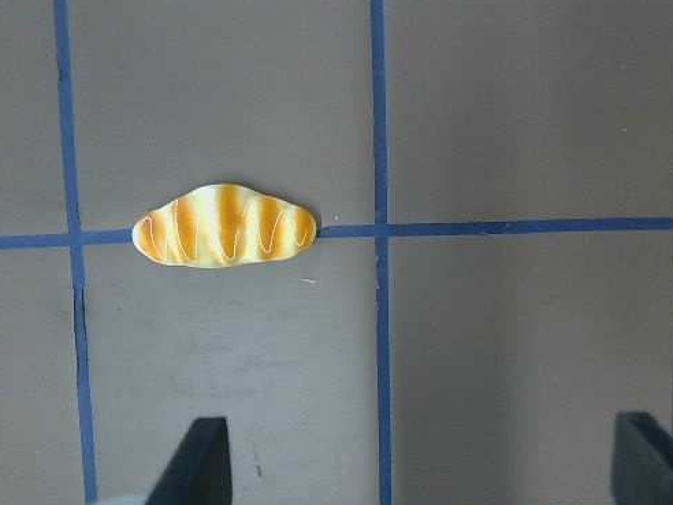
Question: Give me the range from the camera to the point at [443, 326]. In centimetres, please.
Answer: 50.3 cm

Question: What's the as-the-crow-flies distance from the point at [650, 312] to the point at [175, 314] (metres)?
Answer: 0.376 m

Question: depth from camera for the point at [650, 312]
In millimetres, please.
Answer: 495 mm

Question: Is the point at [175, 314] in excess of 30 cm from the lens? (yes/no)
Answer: yes

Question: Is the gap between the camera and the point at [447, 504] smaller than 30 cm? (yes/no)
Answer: no

